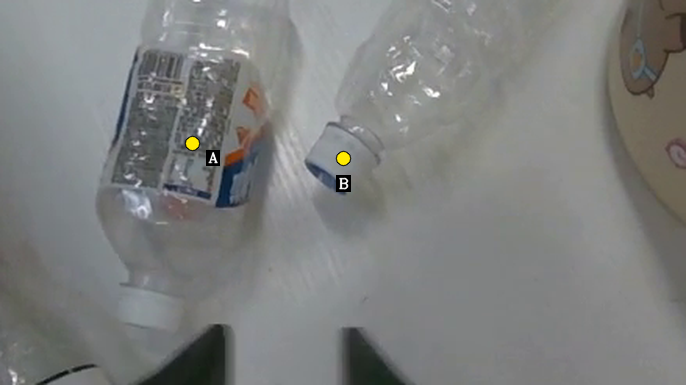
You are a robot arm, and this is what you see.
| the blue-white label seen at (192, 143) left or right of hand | left |
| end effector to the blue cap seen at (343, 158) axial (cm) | 14.3 |
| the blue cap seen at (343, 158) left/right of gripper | right |
